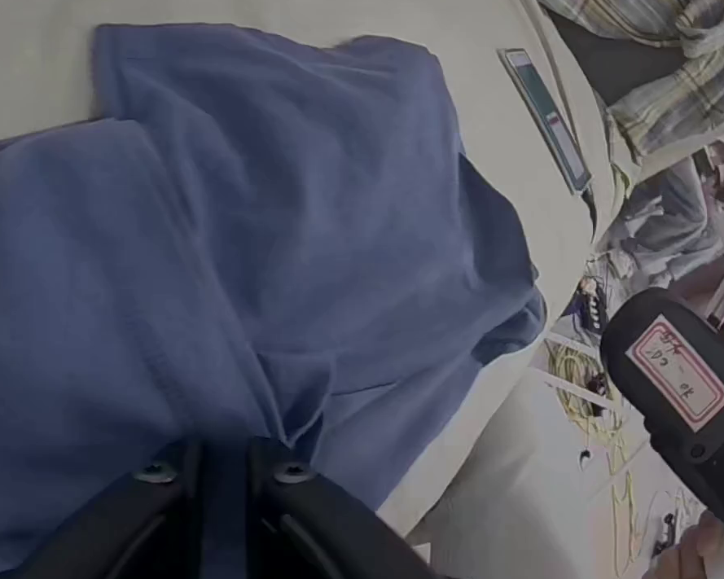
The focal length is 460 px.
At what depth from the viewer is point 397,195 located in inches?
7.20

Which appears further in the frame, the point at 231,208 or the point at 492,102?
the point at 492,102

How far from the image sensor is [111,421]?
0.109 metres

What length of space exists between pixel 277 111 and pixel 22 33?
100mm

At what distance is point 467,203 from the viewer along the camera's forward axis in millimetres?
227

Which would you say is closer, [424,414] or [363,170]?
[363,170]

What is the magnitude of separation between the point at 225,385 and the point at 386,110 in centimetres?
12.6

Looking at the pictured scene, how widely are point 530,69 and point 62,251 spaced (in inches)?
19.83

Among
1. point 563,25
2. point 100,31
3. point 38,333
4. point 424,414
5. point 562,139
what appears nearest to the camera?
point 38,333

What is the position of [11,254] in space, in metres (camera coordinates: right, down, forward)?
(-0.087, -0.007, 0.093)

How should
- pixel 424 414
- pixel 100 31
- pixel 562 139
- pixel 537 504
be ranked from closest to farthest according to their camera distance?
pixel 100 31
pixel 424 414
pixel 537 504
pixel 562 139

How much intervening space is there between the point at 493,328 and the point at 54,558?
0.203 metres

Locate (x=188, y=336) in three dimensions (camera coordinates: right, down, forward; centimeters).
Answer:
(-4.7, 1.4, 12.2)

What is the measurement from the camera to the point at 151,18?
158 mm

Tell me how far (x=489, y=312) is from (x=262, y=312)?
110 millimetres

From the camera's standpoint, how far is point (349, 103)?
17.0 cm

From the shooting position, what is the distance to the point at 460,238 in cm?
21.3

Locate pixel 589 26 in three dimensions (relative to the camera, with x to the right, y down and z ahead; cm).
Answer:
(33.7, -33.5, 53.7)

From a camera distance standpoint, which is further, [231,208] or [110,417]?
[231,208]

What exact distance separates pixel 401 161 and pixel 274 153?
60mm

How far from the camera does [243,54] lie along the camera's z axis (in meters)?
0.153

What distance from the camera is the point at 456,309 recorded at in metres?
0.200

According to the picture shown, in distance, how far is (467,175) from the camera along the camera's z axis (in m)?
0.231
